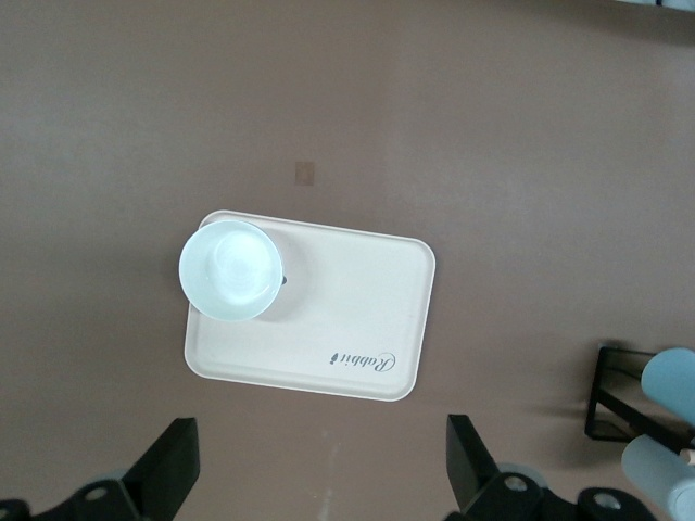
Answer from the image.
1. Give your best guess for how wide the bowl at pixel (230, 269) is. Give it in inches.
5 inches
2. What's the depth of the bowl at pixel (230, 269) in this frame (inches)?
21 inches
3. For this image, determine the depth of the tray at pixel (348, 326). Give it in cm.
56 centimetres
